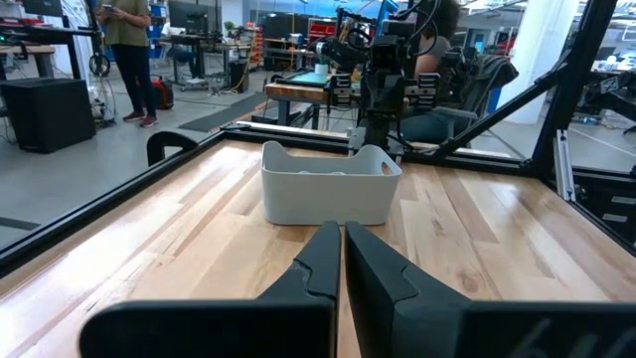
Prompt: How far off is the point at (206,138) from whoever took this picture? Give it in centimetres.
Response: 73.5 cm

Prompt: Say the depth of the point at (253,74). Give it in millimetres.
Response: 5253 mm

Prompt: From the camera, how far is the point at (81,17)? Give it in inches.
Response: 137.1 in

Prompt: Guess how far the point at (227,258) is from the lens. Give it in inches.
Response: 15.1 in

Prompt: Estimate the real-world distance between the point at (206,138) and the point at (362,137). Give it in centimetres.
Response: 36.8 cm

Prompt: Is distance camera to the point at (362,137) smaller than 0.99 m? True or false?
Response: true

